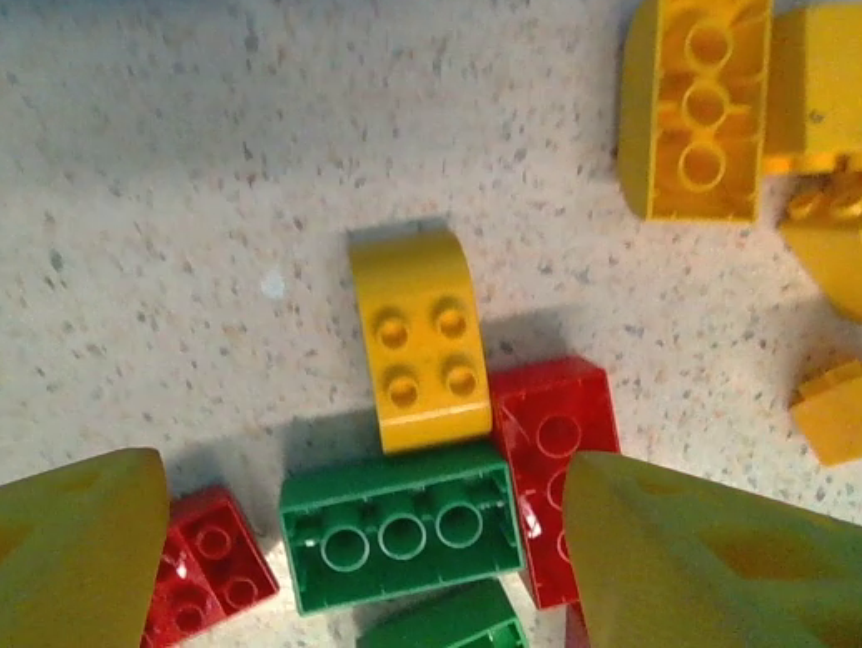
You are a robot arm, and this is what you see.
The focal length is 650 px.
If a pointer landed on the yellow arched brick located at (416, 348) when it was meant for the red brick located at (553, 457), which direction would correct it, right or left? Answer in JSON. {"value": "right"}
If a tool sweeps the red brick located at (553, 457) leftward in the camera image, does the red brick located at (553, 457) get closer to the yellow arched brick located at (416, 348)? Answer in JSON. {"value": "yes"}
Compared with the yellow arched brick located at (416, 348), does the green brick located at (400, 528) have more room between it and the photo's top edge? Answer in JSON. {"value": "yes"}
